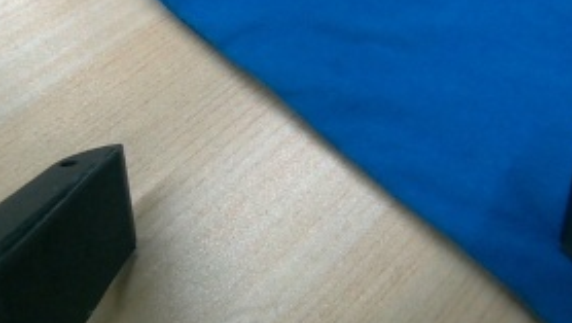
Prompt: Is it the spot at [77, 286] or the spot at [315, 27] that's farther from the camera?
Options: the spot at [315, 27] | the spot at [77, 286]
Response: the spot at [315, 27]

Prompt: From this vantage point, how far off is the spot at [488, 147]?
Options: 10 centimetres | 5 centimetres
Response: 10 centimetres

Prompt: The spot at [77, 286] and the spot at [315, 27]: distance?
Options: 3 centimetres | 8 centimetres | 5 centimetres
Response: 8 centimetres

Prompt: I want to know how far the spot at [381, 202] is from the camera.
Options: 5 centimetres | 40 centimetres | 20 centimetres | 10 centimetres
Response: 10 centimetres

